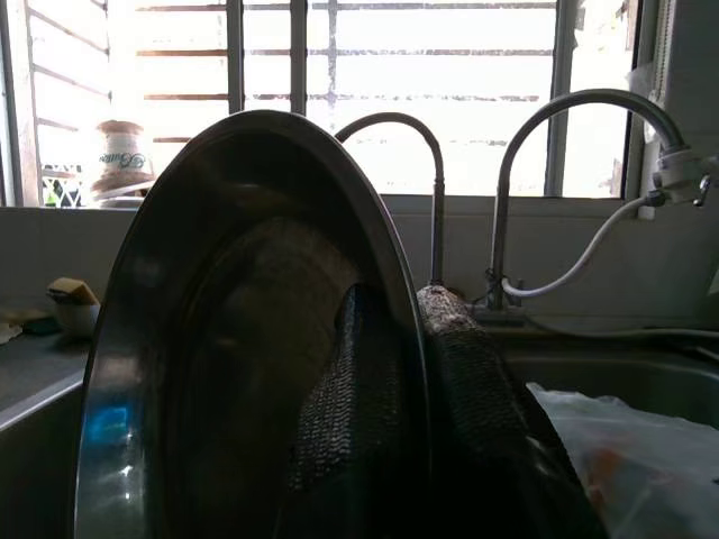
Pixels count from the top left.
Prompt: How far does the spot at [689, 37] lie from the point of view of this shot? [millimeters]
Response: 666

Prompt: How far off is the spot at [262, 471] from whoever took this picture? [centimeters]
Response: 15.6

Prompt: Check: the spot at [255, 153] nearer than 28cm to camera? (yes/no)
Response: Yes.

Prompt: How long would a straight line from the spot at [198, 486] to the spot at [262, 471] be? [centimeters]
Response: 3.7

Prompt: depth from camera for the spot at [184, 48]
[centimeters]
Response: 83.6

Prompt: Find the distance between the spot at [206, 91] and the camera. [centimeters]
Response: 83.9

